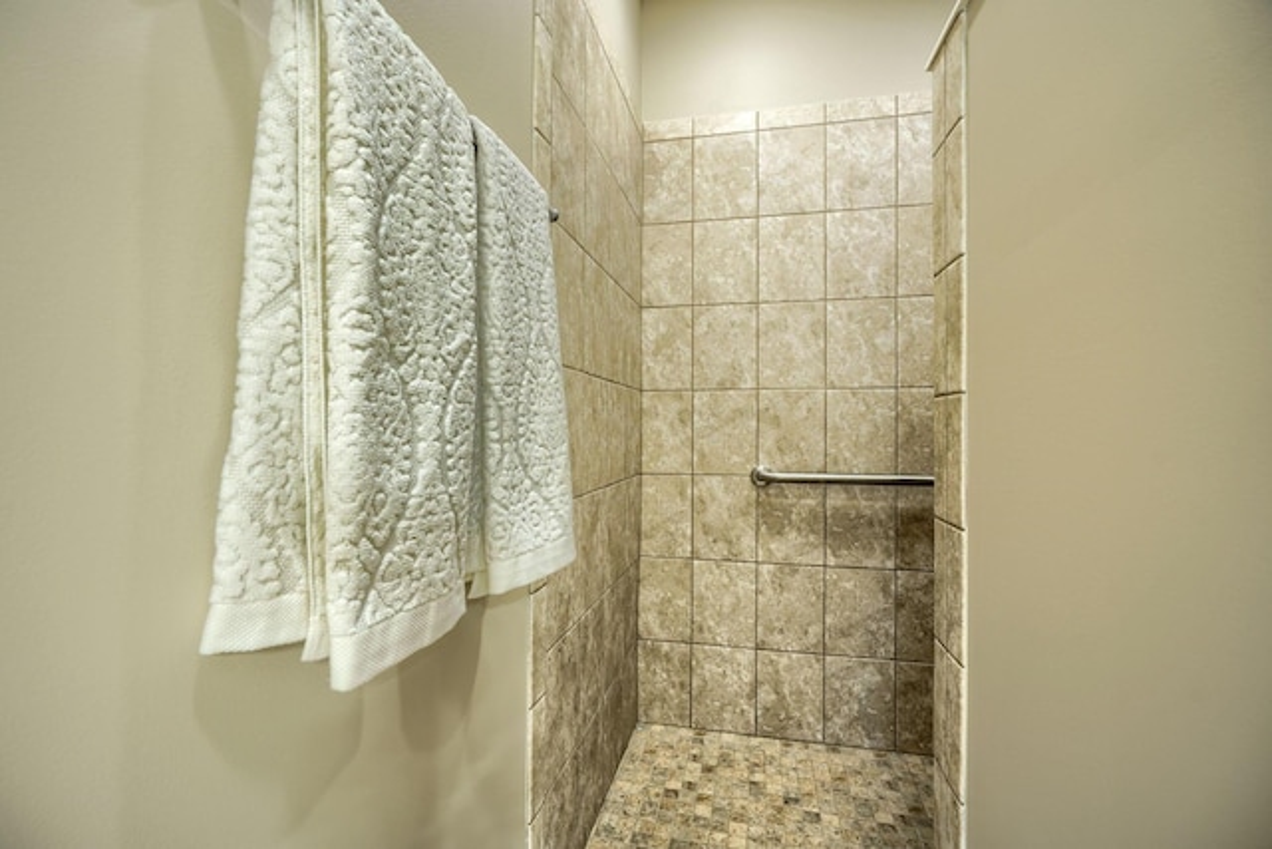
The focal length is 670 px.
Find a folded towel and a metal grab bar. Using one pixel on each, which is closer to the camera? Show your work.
Folded towel: pixel (519, 378), depth ~ 95.6 cm
Metal grab bar: pixel (827, 478), depth ~ 193.3 cm
Comparison: 95.6 < 193.3
Answer: folded towel
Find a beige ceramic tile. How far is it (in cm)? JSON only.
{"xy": [567, 164], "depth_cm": 144.5}
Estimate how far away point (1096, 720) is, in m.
0.913
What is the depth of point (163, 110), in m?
0.671
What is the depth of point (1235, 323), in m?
0.774
